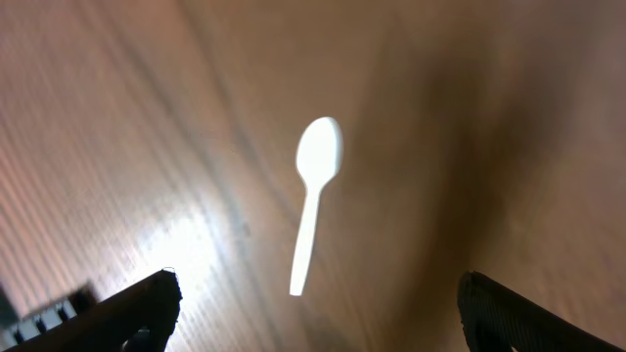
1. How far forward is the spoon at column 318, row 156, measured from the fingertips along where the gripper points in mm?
203
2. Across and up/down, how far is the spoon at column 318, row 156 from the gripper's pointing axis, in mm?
right: 3 and down: 42
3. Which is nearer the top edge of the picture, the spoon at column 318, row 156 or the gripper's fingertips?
the spoon at column 318, row 156
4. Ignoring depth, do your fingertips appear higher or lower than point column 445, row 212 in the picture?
lower
